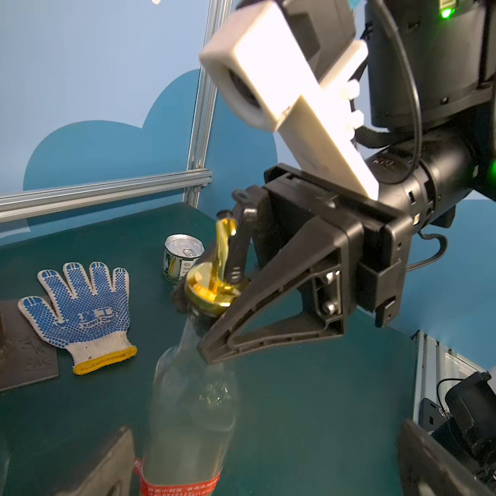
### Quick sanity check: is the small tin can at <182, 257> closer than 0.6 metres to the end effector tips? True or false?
True.

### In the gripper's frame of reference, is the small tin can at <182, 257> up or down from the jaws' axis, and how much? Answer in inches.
4.7 inches down.

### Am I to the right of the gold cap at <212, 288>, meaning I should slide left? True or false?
True.

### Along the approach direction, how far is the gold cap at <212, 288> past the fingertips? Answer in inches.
About 1.9 inches.

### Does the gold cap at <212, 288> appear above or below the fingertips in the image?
Above.

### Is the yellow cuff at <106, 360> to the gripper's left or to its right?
Left.

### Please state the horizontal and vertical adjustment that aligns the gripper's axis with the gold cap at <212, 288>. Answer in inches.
1.0 inches left and 0.9 inches up.

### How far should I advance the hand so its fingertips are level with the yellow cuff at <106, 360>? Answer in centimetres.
About 20.8 centimetres.

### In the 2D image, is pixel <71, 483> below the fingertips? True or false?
True.

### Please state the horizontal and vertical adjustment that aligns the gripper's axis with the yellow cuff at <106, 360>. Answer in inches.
8.1 inches left and 6.7 inches down.

